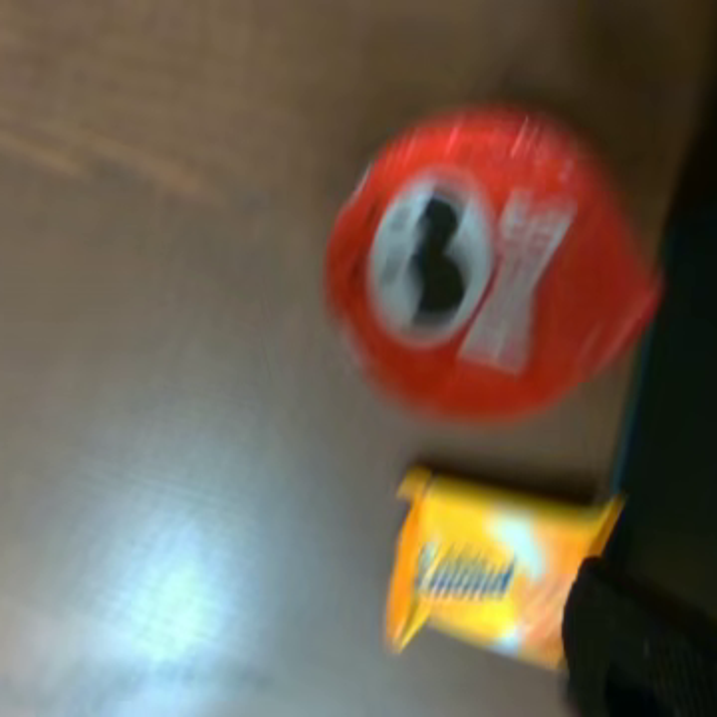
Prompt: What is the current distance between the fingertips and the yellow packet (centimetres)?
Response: 15.2 cm

